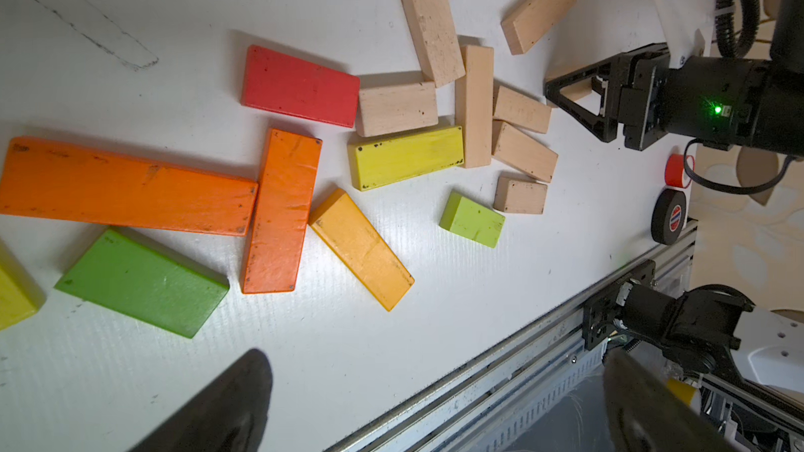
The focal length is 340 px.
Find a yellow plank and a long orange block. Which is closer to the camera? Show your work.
Yellow plank: pixel (340, 223), depth ≈ 21.3 cm
Long orange block: pixel (65, 182), depth ≈ 14.0 cm
Depths: 14.0 < 21.3
Answer: long orange block
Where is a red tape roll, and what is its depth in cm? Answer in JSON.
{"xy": [675, 177], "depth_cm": 53.3}
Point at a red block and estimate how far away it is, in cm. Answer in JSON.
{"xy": [293, 87], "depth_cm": 18.5}
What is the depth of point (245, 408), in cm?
8.3
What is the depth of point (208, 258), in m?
0.185
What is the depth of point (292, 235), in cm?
19.6
